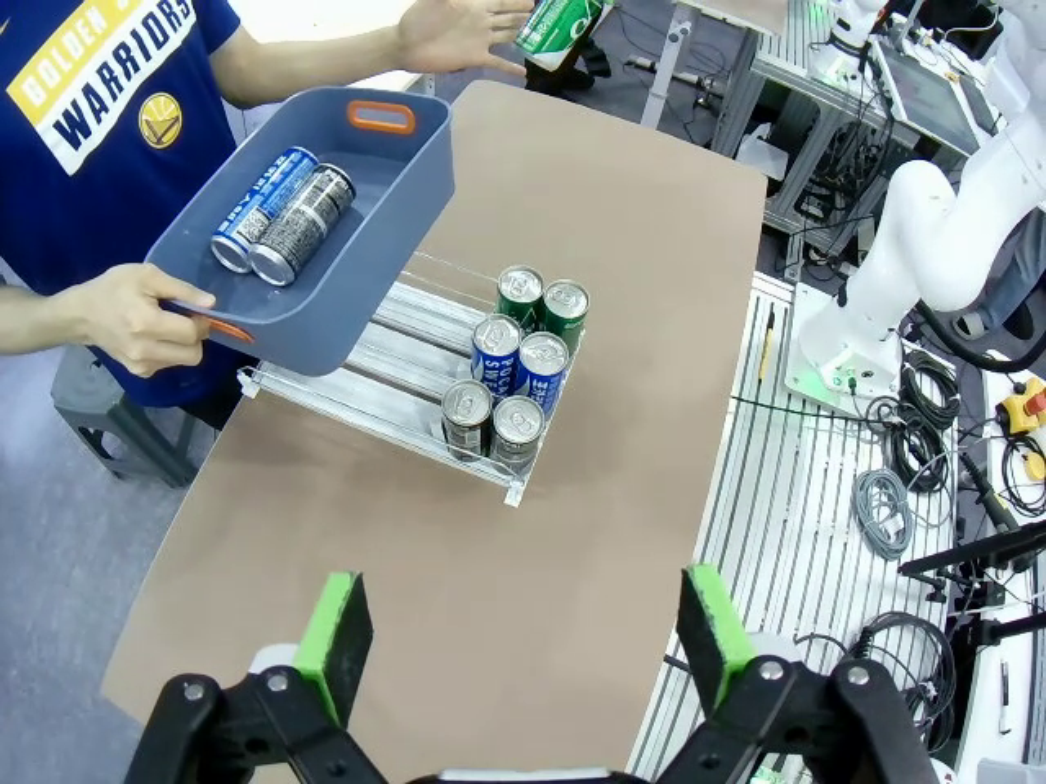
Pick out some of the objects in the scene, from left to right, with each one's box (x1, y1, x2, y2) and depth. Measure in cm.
gray plastic stool: [51, 346, 196, 487]; 114.1 cm
blue soda can: [211, 147, 319, 273]; 48.2 cm
metal rack: [239, 253, 556, 506]; 75.0 cm
blue soda can: [471, 314, 521, 400]; 60.7 cm
blue soda can: [513, 332, 570, 416]; 60.0 cm
metal rack: [711, 0, 919, 250]; 156.2 cm

